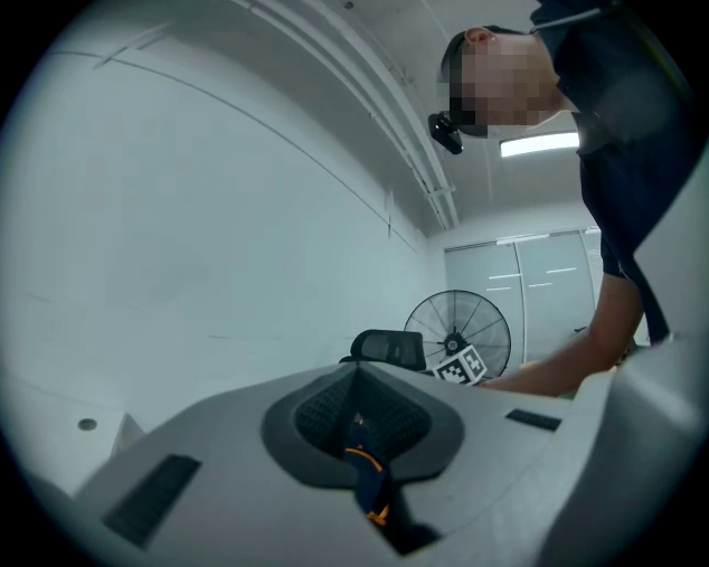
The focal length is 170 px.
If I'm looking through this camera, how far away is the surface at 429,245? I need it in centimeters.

About 270.2 cm.

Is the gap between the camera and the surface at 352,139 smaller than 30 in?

Nope.

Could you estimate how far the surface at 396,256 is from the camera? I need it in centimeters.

About 171.3 cm.

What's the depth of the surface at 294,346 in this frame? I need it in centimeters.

About 77.1 cm.

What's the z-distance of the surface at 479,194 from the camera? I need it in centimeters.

About 233.1 cm.

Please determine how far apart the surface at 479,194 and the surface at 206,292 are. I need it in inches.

About 143.7 in.

